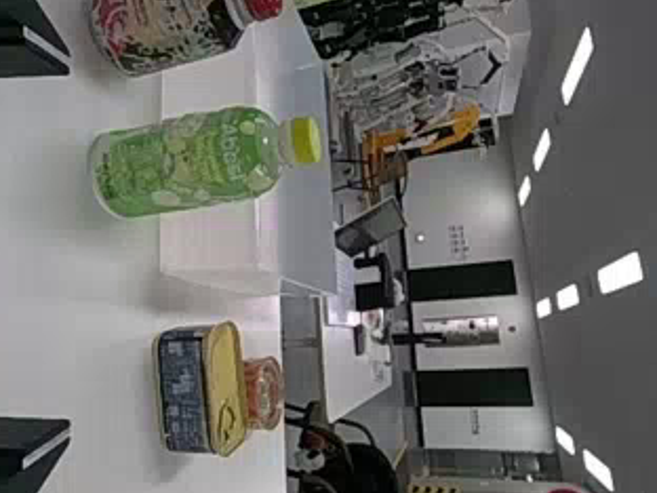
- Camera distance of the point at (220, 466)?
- 44.4cm
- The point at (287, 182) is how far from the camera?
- 64.7cm
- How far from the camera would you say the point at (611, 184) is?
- 493.8cm
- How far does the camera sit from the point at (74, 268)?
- 29.1cm
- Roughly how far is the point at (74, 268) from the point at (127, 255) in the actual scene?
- 5.5cm
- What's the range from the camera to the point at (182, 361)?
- 35.5cm
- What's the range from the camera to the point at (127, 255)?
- 34.4cm
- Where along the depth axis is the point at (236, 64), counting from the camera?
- 38.2cm
